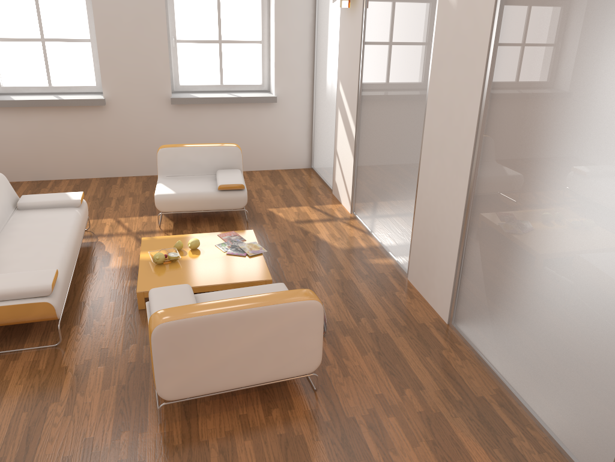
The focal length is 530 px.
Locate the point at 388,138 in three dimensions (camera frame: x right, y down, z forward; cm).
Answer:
(71, -82, 471)

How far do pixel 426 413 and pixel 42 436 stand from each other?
2.05 meters

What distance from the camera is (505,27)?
2.97 metres

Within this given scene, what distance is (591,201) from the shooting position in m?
2.44

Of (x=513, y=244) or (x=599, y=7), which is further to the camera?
(x=513, y=244)

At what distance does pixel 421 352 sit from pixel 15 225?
339 cm

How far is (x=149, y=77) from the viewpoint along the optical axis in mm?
6500

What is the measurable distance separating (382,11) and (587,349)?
131 inches

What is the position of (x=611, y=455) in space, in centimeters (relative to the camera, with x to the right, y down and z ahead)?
(139, 102, 243)

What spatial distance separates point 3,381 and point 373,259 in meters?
2.97

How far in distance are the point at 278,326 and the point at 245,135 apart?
4641mm

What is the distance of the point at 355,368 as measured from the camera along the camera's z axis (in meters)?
3.35

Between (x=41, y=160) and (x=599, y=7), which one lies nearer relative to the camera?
(x=599, y=7)

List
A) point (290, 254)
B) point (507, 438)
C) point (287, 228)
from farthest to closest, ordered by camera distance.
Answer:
1. point (287, 228)
2. point (290, 254)
3. point (507, 438)

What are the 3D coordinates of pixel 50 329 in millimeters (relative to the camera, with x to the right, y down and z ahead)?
(-1767, 678, 3656)

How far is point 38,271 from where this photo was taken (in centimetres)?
354

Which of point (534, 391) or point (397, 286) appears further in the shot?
point (397, 286)

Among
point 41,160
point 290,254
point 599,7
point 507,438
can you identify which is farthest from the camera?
point 41,160

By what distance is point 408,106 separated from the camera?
14.0ft

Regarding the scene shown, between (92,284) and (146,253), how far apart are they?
486 mm

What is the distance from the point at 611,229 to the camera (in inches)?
92.0

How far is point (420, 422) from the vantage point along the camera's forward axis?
2924 mm

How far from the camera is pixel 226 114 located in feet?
22.6
